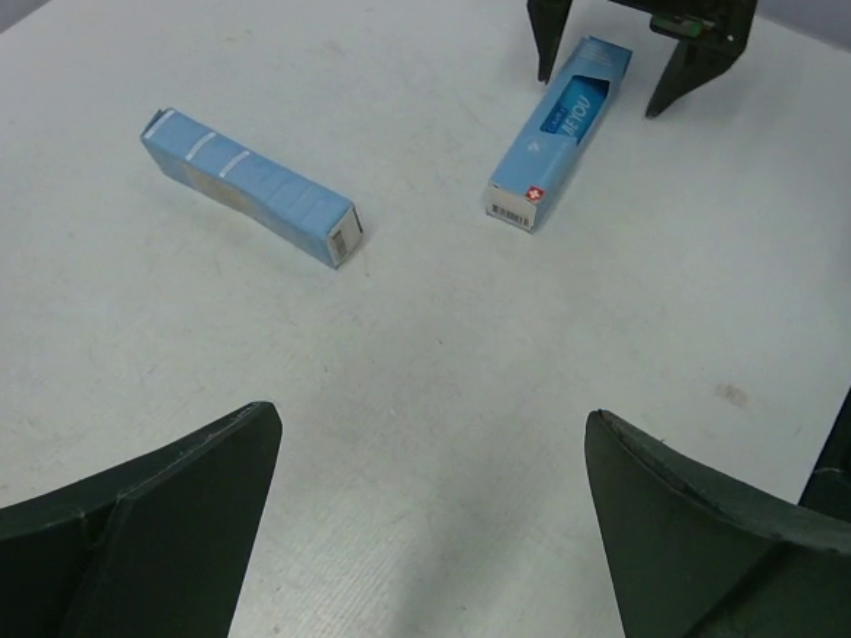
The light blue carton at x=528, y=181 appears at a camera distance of 367 mm.
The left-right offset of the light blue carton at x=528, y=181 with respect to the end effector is 52 mm right.
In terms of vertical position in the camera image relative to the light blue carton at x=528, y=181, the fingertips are further down.
